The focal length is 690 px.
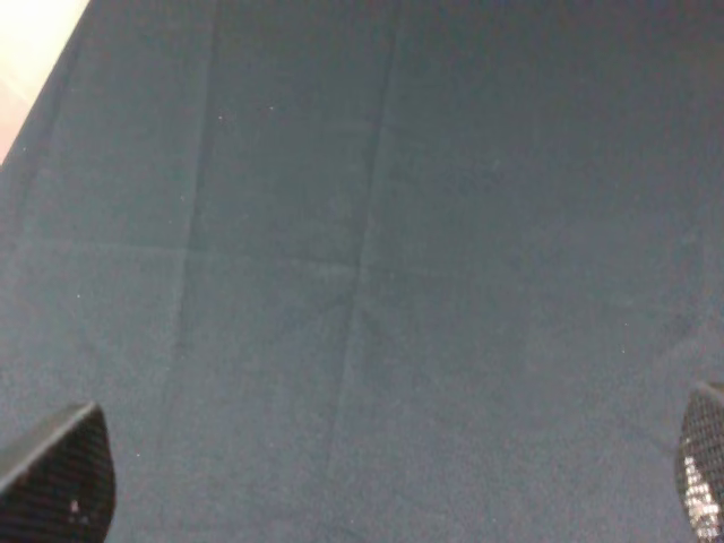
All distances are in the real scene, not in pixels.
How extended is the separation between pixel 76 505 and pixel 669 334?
373 millimetres

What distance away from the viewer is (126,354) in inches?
14.89

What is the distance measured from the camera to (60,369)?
0.37 m

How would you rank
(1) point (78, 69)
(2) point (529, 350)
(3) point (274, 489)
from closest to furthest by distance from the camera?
(3) point (274, 489), (2) point (529, 350), (1) point (78, 69)

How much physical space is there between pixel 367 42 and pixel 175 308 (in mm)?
251

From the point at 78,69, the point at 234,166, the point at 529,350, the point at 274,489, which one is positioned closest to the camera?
the point at 274,489

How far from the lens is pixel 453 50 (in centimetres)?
51.3

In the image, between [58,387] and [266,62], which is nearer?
[58,387]

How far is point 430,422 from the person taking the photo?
36.6 centimetres

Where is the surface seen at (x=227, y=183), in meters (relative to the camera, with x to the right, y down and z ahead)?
(-0.085, -0.054, 0.441)

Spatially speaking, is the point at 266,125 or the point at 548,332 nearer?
the point at 548,332

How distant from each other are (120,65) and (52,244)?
0.15 meters

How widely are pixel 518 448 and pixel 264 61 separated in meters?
0.32

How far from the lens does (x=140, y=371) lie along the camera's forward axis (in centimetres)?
37.4

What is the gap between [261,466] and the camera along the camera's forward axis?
0.35 meters

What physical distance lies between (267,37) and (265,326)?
237 millimetres

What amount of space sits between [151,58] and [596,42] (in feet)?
1.08

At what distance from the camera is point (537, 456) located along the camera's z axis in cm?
36.0

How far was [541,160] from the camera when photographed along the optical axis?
0.46 metres

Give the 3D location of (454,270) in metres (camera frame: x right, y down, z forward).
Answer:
(0.056, 0.002, 0.415)

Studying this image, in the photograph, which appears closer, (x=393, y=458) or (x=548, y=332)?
(x=393, y=458)

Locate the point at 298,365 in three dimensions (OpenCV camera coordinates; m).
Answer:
(-0.035, 0.054, 0.379)

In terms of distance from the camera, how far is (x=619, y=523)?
34.4 cm
